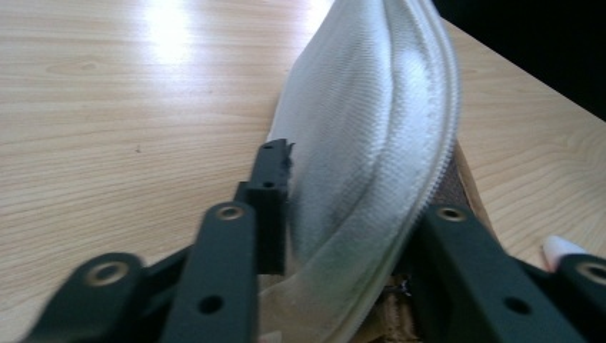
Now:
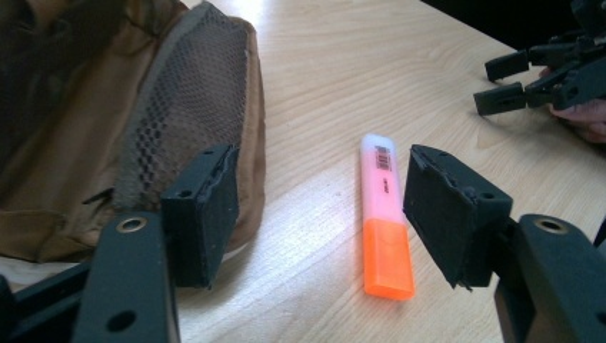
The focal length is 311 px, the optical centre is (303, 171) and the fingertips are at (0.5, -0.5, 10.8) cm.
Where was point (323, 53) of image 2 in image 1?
[469, 126]
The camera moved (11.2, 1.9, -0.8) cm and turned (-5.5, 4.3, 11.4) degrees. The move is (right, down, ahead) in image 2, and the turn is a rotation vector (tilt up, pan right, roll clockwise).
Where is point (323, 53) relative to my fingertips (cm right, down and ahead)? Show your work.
In image 1: (469, 126)
Lens distortion: small
With the camera's turn undone = (469, 126) rotated by (5.5, -4.3, -11.4) degrees = (429, 68)
Parallax in x = 429 - 323 = 106 px
Pixels from centre = 429 - 303 = 126 px
Depth = (focal length * move right - pixels from centre * move ahead) / parallax = (311 * 11.2 - 126 * (-0.8)) / 106 = (3483.2 - (-100.8)) / 106 = 3584 / 106 = 33.8 cm
Right of the camera = (x - centre x) * depth / focal length = (323 - 303) * 33.8 / 311 = 2.2 cm
Down from the camera = (y - centre y) * depth / focal length = (53 - 171) * 33.8 / 311 = -12.8 cm
From the fingertips = (right, down, depth) - fingertips = (2.2, -12.8, 33.8) - (0.5, -0.5, 10.8) = (1.7, -12.3, 23.0) cm
If I closed now, would that point be between the fingertips? no
